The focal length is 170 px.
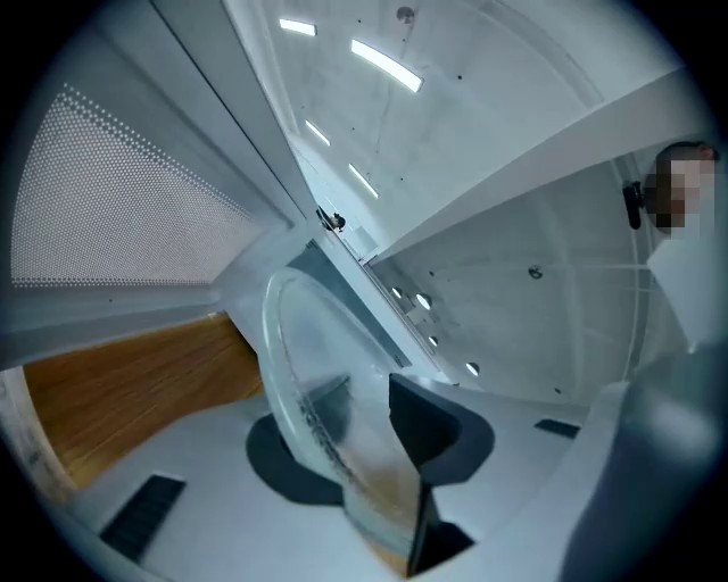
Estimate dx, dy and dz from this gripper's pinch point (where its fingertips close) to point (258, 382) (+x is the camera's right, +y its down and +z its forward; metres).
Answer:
(-0.190, 0.103, 0.139)

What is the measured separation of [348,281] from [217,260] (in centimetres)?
17.5

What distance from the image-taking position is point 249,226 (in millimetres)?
151

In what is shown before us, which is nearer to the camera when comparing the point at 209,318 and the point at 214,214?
the point at 214,214

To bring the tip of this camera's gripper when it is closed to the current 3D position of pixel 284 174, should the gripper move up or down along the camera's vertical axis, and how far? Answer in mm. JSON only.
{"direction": "up", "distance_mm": 153}

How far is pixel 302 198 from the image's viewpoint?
0.163m

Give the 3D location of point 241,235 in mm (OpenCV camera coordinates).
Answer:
(-130, -60, 154)

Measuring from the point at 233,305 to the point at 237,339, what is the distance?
63mm

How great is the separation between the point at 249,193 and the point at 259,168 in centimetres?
2.6

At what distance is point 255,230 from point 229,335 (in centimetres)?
20.2

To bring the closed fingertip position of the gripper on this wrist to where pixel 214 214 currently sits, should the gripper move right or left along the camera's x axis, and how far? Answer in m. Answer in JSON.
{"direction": "left", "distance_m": 0.131}

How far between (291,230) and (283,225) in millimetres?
19

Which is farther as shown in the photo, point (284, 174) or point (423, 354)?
point (423, 354)

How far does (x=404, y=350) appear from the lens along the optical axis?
272 mm

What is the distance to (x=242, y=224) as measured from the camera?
142 mm

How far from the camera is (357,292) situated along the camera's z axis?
10.28 inches

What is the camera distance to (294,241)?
0.766 feet

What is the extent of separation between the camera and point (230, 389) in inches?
7.40

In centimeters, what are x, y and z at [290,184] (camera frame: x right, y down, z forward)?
(-6.7, -9.9, 13.5)

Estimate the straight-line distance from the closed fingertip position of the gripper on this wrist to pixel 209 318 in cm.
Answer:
29.0

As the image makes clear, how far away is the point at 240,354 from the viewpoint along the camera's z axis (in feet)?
0.806

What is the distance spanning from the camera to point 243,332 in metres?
0.254

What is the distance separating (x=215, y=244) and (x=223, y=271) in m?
0.055

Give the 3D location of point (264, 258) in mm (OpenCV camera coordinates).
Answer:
(-142, -48, 222)

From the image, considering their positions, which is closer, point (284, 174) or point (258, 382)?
point (284, 174)
